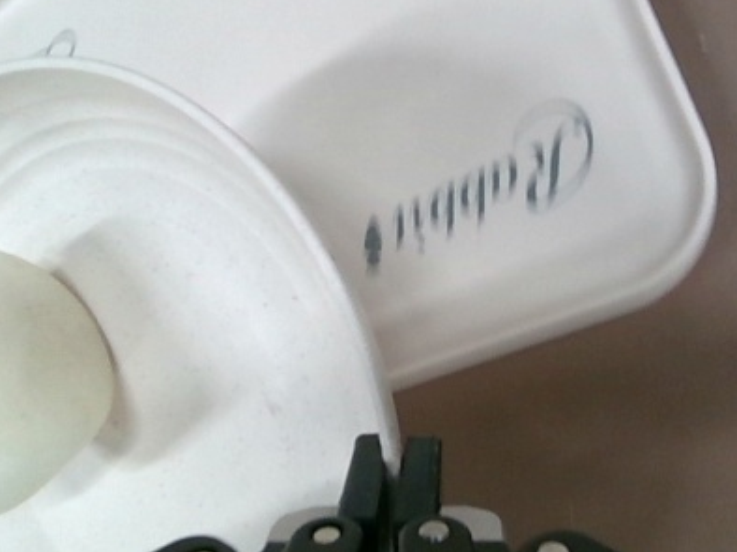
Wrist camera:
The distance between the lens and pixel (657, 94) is 184 millimetres.
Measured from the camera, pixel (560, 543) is 111 millimetres away.
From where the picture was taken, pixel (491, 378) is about 220 millimetres away.
